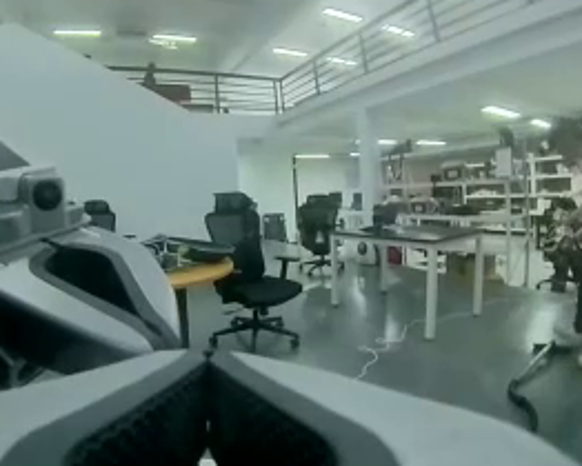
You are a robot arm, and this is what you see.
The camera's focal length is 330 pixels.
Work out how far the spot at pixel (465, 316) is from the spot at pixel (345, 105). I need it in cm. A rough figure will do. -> 324
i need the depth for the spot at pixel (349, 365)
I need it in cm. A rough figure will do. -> 200
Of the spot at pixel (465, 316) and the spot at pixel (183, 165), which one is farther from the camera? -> spot at pixel (183, 165)
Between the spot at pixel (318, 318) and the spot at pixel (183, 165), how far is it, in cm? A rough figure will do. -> 237
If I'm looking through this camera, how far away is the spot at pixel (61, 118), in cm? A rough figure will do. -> 292
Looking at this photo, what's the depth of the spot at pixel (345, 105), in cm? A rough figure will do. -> 465
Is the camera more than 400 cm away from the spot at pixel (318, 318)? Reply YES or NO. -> NO
